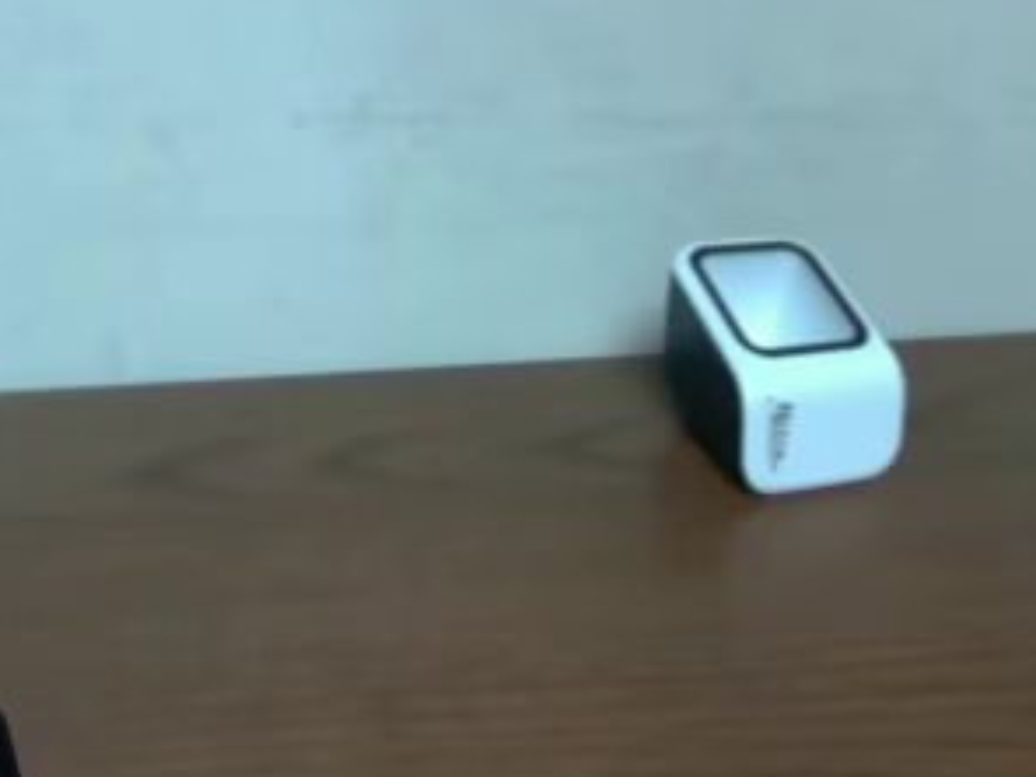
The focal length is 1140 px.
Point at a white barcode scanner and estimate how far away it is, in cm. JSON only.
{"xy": [782, 365], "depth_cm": 52.2}
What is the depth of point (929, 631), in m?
0.451
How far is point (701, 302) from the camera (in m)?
0.545
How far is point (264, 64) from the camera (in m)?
0.553
